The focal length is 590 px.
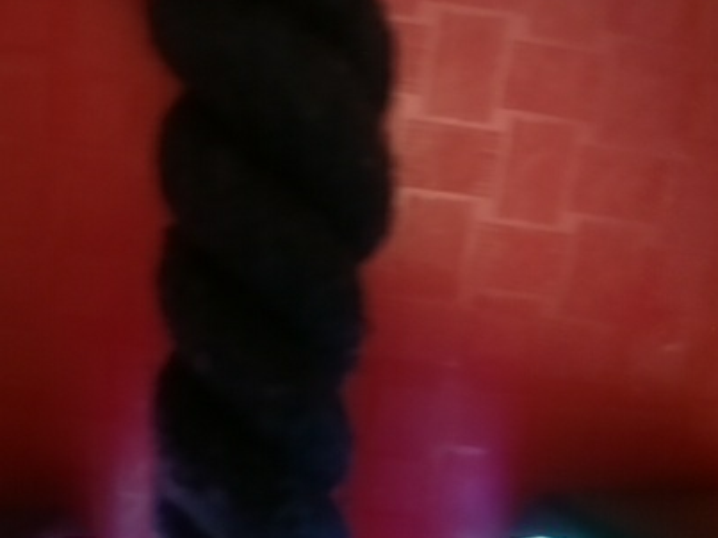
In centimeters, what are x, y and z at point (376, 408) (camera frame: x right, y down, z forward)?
(0.2, 1.6, 6.5)

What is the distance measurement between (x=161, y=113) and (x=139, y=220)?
0.037ft

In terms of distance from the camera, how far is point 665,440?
6.9 centimetres

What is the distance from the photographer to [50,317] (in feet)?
0.201

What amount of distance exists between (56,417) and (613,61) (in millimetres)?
72

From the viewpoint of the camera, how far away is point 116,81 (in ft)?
0.198

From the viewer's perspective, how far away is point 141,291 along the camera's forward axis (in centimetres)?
6.2

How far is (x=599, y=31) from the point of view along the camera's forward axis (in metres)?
0.065

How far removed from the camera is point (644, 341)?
6.8cm

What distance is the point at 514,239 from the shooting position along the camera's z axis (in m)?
0.065

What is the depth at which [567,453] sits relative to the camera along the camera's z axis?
68 mm

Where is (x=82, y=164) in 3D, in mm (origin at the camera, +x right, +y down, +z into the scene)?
(-29, -11, 61)

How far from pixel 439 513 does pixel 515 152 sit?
0.135 feet

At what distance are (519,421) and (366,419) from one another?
0.057ft
